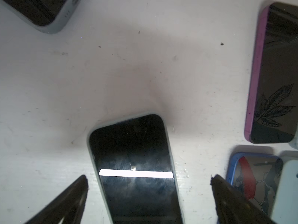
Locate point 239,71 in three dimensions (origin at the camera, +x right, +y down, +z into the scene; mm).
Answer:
(104, -43, 143)

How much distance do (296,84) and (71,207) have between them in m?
0.252

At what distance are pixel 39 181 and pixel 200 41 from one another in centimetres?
20.3

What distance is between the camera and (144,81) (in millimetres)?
124

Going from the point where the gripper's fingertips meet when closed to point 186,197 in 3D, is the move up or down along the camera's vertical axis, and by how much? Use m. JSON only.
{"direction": "down", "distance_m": 0.046}

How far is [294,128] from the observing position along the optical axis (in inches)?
6.29

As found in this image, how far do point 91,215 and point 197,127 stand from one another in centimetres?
14.1

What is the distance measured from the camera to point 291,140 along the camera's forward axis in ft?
0.531

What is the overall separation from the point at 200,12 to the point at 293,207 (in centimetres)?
27.9

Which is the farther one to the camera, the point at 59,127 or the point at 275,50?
the point at 275,50

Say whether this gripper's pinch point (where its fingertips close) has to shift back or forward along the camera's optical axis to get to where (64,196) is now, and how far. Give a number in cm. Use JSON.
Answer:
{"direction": "back", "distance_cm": 2.2}

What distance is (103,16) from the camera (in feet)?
0.363

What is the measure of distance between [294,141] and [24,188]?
315 millimetres

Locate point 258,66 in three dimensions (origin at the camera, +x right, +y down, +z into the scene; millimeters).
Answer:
(122, -47, 139)

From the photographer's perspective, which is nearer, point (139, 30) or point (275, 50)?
point (139, 30)

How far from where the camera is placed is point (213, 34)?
0.132 m

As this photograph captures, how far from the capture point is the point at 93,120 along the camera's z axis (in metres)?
0.120

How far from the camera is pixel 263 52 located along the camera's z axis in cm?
13.6

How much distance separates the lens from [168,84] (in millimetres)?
129

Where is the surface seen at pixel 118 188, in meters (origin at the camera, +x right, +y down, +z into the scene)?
(-0.030, 0.070, 0.125)

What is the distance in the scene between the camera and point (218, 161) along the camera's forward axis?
0.501 ft

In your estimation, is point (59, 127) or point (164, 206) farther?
point (164, 206)

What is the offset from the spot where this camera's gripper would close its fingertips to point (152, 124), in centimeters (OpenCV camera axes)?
(0.4, -3.8, 2.6)

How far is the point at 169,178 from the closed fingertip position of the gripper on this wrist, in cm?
4.6

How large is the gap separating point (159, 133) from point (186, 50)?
8.4 cm
